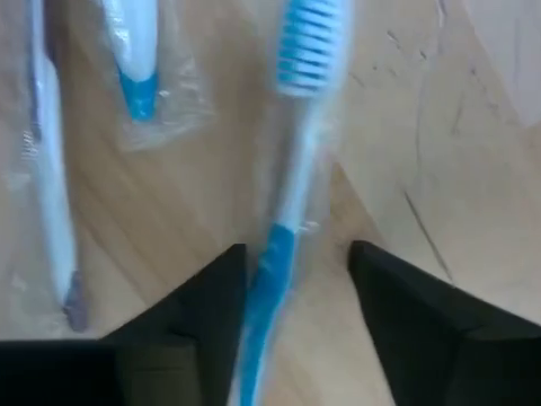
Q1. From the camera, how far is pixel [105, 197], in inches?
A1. The camera is 3.2 inches from pixel [105, 197].

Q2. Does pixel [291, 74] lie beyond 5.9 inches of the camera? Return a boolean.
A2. false

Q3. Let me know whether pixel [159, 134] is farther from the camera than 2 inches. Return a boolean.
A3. true

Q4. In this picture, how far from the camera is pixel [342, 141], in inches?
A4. Depth: 3.4 inches.

